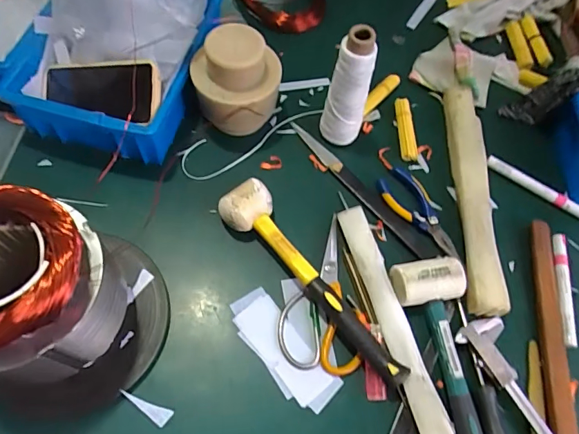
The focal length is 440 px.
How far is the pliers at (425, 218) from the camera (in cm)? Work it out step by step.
Opposite edges: (391, 169), (459, 259)
True span across the line of sight ≈ 14.5 cm
Apparent span = √((459 − 391)² + (259 − 169)²) = 113 px
Depth = focal length × true span ÷ apparent span = 440 × 14.5 ÷ 113 = 56.5 cm
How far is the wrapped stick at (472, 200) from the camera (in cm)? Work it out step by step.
Opposite edges: (462, 85), (489, 316)
True span across the line of sight ≈ 30.5 cm
Apparent span = √((489 − 462)² + (316 − 85)²) = 233 px
Depth = focal length × true span ÷ apparent span = 440 × 30.5 ÷ 233 = 57.6 cm
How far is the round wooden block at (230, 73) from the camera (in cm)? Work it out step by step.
Opposite edges: (235, 23), (235, 136)
True span across the line of sight ≈ 14.7 cm
Apparent span = 136 − 23 = 113 px
Depth = focal length × true span ÷ apparent span = 440 × 14.7 ÷ 113 = 57.2 cm
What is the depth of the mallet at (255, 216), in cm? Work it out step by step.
Opposite edges: (238, 185), (396, 386)
True span across the line of sight ≈ 29.2 cm
Apparent span = √((396 − 238)² + (386 − 185)²) = 256 px
Depth = focal length × true span ÷ apparent span = 440 × 29.2 ÷ 256 = 50.2 cm
